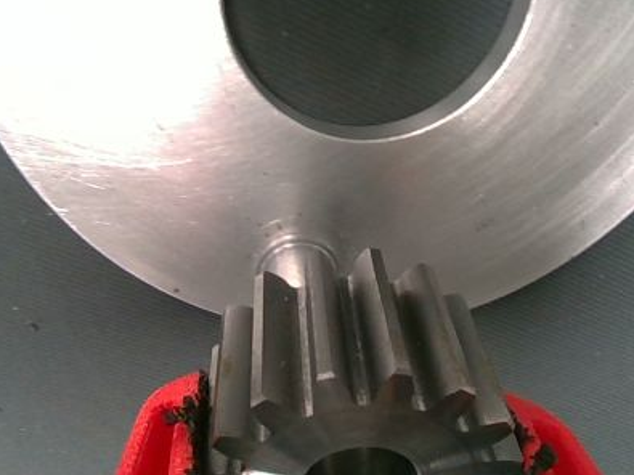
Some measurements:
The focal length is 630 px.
| distance camera to the spot at (101, 366) | 0.138 meters |
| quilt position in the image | Not in the image |
| the spot at (317, 403) distance from viewpoint | 0.073 meters |
| steel planetary gear (x, y) | (360, 414) |
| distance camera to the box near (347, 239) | No box visible |
